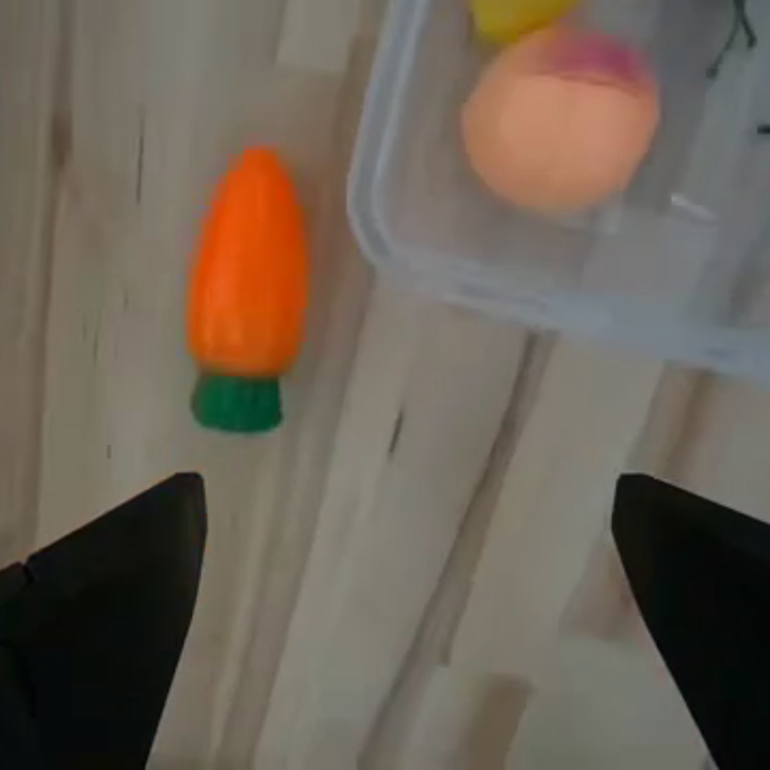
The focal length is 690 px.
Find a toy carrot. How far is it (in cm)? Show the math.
Position in the image: (249, 287)
Edge pixels: (226, 428), (272, 150)
Apparent span = sqrt((272 - 226)^2 + (428 - 150)^2) = 282 px
True span: about 9.1 cm
Depth = focal length * true span / apparent span = 690 * 9.1 / 282 = 22.3 cm
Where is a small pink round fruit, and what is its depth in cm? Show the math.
Position in the image: (563, 108)
Edge pixels: (485, 75), (641, 164)
Apparent span = sqrt((641 - 485)^2 + (164 - 75)^2) = 180 px
True span: about 4.8 cm
Depth = focal length * true span / apparent span = 690 * 4.8 / 180 = 18.4 cm
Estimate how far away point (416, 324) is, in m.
0.238
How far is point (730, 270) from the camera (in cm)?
23.1
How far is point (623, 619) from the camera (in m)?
0.284
